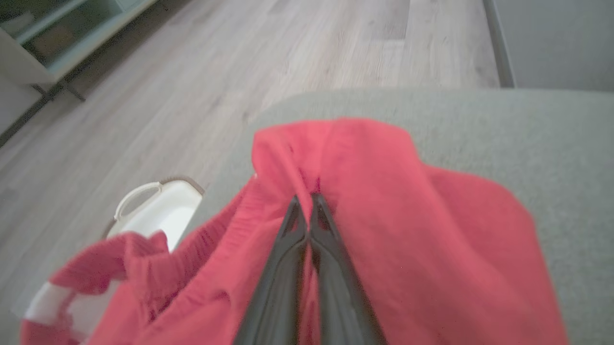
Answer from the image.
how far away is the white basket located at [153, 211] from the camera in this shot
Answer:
Estimated at 539 millimetres.
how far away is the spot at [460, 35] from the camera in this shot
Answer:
Estimated at 895 millimetres.
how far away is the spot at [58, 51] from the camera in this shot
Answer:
Estimated at 1149 millimetres.
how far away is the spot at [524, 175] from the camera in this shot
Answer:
Estimated at 160 millimetres.
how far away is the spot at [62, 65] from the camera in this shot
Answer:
Estimated at 1090 millimetres.
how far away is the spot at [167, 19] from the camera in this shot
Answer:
Estimated at 1632 millimetres.
